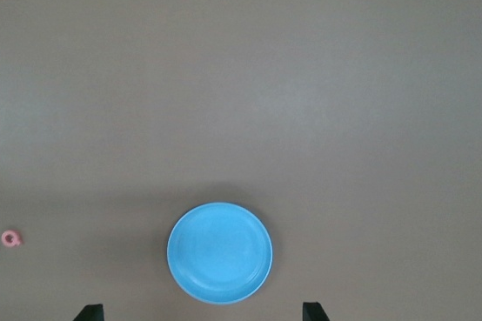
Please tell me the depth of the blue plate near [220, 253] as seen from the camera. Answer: The distance from the camera to the blue plate near [220, 253] is 655 millimeters.
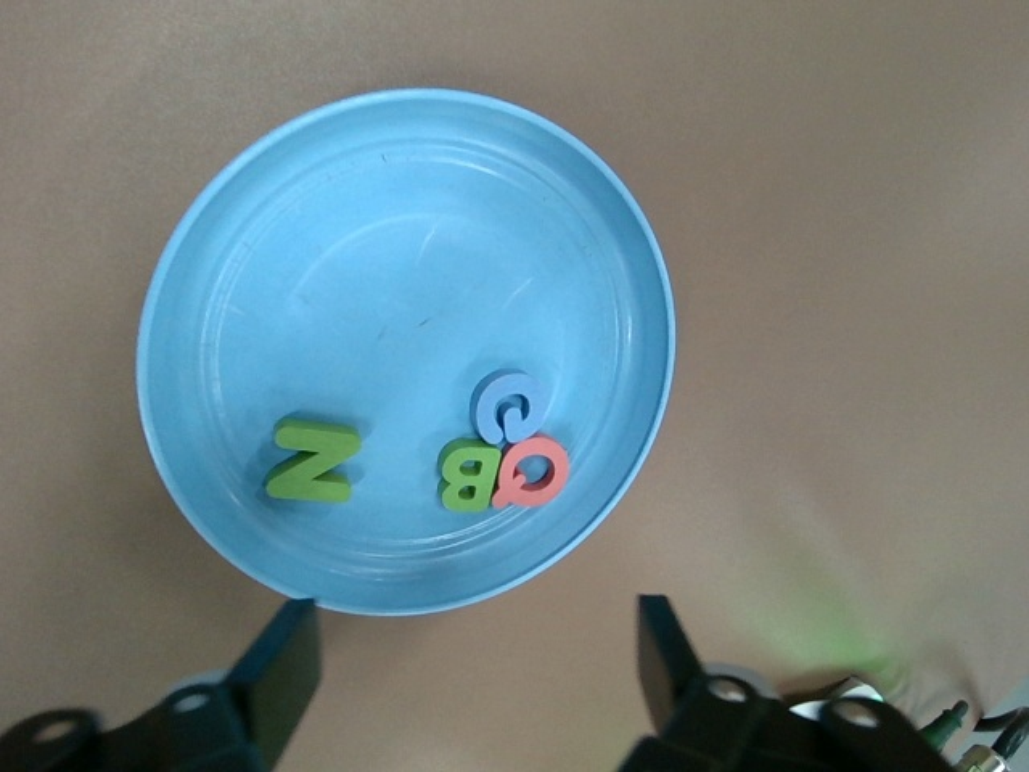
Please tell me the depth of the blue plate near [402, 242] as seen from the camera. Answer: The distance from the camera to the blue plate near [402, 242] is 230 millimeters.
